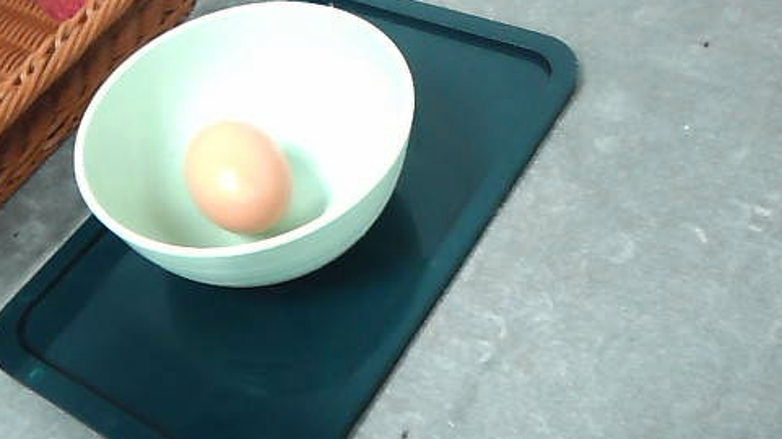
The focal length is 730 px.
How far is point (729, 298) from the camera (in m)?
0.279
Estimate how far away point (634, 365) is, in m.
0.272
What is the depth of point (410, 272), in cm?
30.3
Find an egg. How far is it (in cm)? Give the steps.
Position in the image: (234, 166)
Edge pixels: (196, 135), (280, 219)
Size in pixels = sqrt((280 - 196)^2 + (219 - 135)^2) = 119 px
True size: about 4.9 cm
Distance from the camera = focal length * true size / size in pixels = 730 * 4.9 / 119 = 30.1 cm
